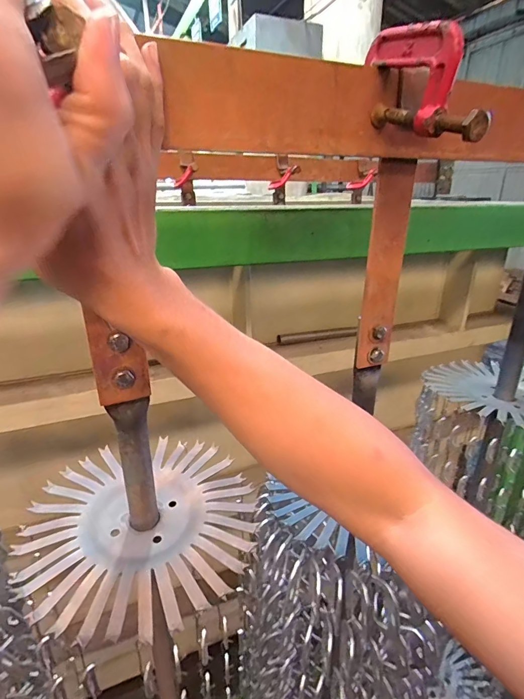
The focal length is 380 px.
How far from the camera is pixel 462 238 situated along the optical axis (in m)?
0.812

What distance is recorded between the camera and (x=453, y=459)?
502 millimetres

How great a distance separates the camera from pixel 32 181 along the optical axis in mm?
124

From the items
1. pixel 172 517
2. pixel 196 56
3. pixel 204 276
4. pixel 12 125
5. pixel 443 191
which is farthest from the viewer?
pixel 443 191

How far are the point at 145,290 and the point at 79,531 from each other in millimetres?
244

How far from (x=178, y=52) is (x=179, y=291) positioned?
0.144 metres

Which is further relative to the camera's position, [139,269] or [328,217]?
[328,217]

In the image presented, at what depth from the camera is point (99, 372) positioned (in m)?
0.284

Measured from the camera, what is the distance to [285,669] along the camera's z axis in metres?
0.489

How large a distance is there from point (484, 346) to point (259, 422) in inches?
32.92

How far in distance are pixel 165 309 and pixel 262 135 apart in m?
0.148

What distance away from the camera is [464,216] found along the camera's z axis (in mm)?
773

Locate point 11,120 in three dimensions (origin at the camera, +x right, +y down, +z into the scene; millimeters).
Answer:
(-73, -67, 111)

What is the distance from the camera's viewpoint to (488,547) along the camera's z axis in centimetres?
21.7

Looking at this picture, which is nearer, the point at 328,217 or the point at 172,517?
the point at 172,517

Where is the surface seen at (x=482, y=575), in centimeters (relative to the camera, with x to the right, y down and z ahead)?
(12.2, 12.5, 21.0)

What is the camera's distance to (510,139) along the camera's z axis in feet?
1.170

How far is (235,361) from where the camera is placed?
0.233m

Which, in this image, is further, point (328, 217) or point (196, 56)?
point (328, 217)

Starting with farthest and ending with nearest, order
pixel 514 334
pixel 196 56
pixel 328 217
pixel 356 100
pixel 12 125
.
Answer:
1. pixel 328 217
2. pixel 514 334
3. pixel 356 100
4. pixel 196 56
5. pixel 12 125

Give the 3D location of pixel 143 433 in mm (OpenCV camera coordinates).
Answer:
(-99, 71, 319)

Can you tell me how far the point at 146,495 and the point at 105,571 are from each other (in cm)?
6.3

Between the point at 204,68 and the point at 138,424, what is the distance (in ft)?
0.849
